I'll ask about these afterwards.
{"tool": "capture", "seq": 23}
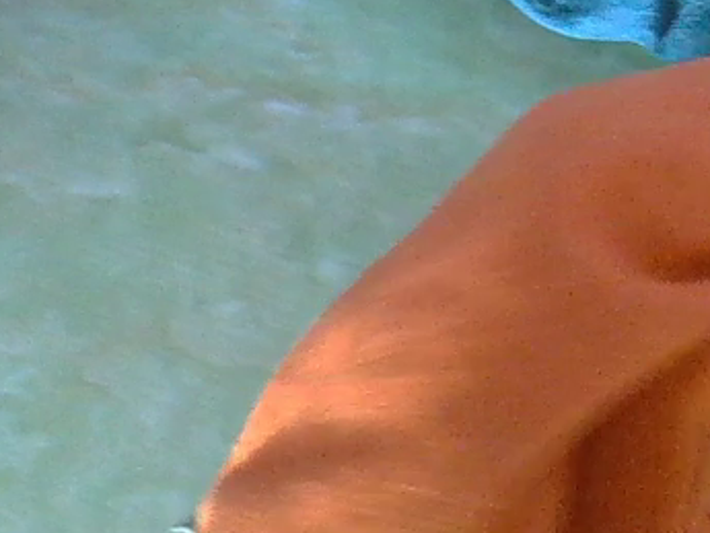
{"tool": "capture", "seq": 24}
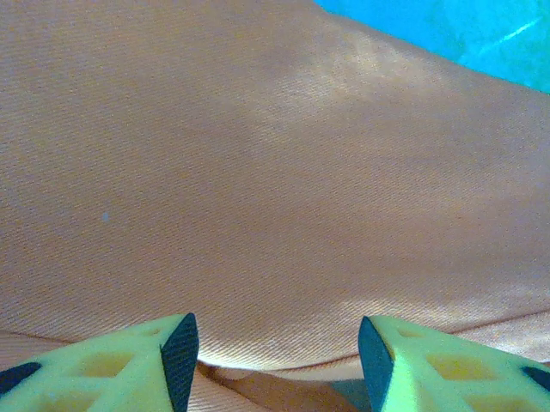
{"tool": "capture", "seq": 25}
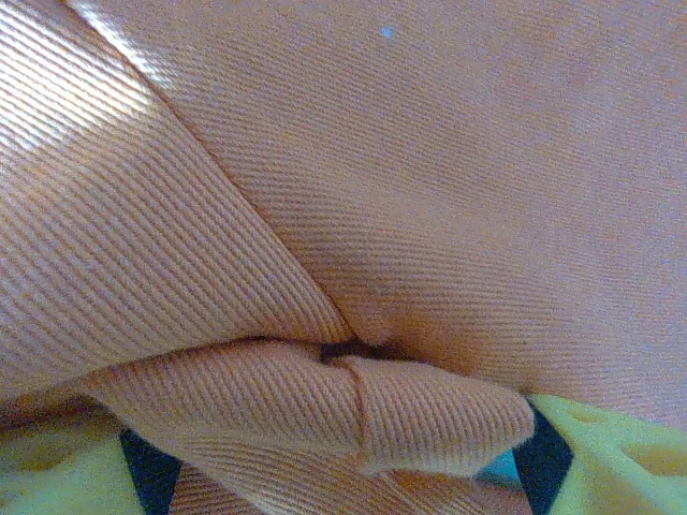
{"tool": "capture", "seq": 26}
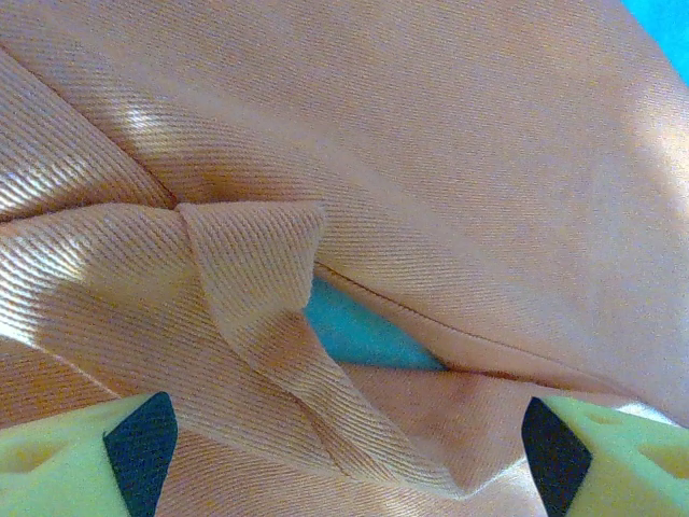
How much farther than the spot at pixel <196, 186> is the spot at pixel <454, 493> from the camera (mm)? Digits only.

24

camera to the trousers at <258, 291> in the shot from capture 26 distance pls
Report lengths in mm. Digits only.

101

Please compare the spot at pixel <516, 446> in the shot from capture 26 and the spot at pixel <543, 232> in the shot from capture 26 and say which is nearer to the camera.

spot at pixel <516, 446> in the shot from capture 26

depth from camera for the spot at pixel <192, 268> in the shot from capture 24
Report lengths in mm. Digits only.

154

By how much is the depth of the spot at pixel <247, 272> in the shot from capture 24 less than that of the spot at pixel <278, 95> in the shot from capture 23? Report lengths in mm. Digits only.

141

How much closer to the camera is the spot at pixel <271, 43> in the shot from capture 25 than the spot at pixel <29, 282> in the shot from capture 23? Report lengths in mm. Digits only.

195

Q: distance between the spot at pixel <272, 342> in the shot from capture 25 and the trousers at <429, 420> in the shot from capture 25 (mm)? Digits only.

32

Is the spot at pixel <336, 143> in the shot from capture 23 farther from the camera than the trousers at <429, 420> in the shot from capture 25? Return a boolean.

True

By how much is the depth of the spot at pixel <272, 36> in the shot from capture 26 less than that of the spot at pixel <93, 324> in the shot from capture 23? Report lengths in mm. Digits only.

142

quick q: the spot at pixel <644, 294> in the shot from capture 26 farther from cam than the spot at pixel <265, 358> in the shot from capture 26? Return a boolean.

True

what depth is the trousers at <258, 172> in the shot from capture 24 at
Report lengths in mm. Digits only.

168

